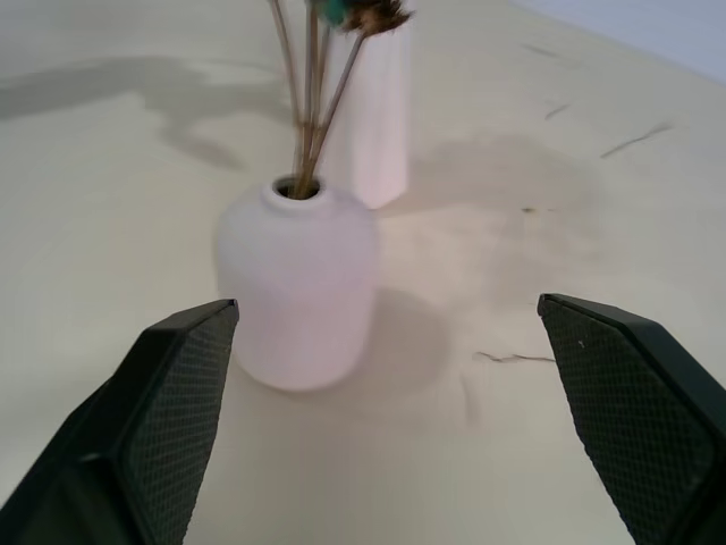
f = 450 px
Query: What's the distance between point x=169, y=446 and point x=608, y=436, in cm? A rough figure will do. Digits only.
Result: 7
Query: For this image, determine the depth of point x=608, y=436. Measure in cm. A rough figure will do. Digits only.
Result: 8
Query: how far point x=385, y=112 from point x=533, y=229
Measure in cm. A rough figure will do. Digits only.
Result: 14
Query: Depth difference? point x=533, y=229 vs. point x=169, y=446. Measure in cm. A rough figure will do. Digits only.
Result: 25
